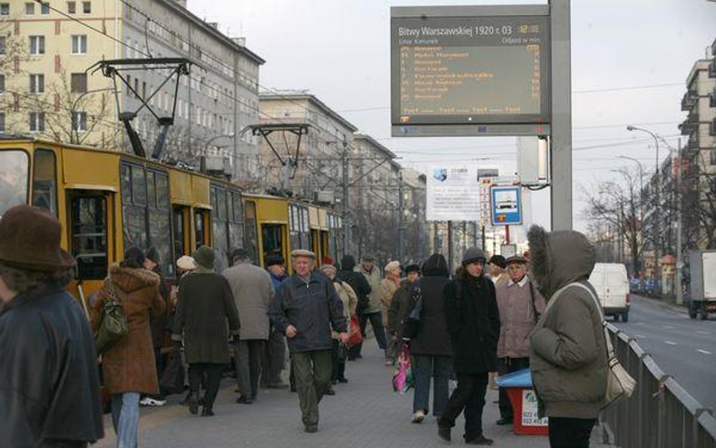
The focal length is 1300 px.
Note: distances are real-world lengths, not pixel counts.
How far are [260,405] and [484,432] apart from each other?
3.52 m

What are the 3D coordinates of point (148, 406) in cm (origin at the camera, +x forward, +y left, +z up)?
(1553, 250, -217)

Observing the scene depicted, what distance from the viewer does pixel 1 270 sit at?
4844 millimetres

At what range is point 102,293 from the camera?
34.4ft

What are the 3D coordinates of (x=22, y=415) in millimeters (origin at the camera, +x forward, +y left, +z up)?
(4594, 1182, -676)

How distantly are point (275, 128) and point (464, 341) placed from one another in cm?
2331

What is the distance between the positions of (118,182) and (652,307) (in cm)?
6161

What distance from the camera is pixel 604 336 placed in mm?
6930

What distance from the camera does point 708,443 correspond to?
558cm

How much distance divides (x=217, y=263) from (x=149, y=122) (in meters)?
54.3

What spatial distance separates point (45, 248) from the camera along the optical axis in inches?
192

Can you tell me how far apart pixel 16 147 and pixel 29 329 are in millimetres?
10817

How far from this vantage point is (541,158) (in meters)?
18.8

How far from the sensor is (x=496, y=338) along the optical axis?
11922mm

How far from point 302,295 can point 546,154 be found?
22.1 ft

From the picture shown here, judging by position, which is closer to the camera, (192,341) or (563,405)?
(563,405)

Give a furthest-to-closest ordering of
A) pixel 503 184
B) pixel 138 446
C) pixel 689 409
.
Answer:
pixel 503 184, pixel 138 446, pixel 689 409

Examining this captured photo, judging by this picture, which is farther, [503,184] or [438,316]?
[503,184]

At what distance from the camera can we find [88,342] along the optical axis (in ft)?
16.5

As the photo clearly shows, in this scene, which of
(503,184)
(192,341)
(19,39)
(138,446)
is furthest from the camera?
(19,39)

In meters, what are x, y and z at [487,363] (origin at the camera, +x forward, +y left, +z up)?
(11.75, -1.17, -1.25)

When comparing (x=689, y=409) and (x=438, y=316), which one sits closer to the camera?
(x=689, y=409)

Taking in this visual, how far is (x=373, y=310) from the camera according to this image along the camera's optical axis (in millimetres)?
25156
